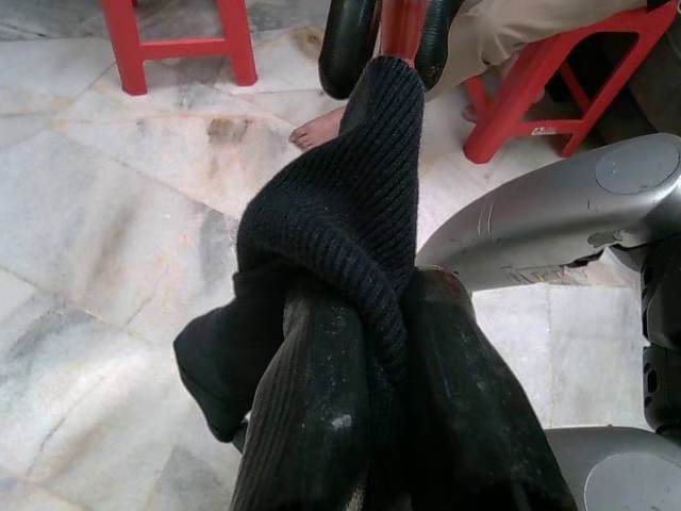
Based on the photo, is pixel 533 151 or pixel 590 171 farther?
pixel 533 151

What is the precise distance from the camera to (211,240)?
911 millimetres

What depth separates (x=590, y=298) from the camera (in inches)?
39.97

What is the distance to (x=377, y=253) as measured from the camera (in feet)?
0.25

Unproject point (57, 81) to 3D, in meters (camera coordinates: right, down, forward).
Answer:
(-0.667, -0.410, 0.996)

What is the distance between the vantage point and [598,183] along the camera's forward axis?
0.29 meters

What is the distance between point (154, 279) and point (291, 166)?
859 mm

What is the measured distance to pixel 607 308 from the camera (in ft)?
3.32

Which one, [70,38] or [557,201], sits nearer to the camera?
[557,201]

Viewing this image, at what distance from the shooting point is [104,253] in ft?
2.83

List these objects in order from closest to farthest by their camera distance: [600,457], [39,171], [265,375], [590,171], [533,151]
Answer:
[265,375]
[600,457]
[590,171]
[39,171]
[533,151]

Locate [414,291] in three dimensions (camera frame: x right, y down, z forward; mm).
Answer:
(12, 6, 74)

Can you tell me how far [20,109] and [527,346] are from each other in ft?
4.08

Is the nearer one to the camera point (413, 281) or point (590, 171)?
point (413, 281)

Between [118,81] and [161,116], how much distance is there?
14.5 cm

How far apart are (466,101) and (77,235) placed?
1.04 metres

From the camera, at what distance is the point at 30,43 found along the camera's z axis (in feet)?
3.36

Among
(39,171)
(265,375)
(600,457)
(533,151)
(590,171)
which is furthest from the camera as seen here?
(533,151)

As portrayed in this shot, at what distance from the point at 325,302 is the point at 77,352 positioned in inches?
34.57

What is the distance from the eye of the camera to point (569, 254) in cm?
33.2

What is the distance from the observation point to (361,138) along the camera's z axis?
7.5 centimetres

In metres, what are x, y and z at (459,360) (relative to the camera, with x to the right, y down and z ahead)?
(0.016, 0.014, 0.060)

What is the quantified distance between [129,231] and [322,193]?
3.026ft
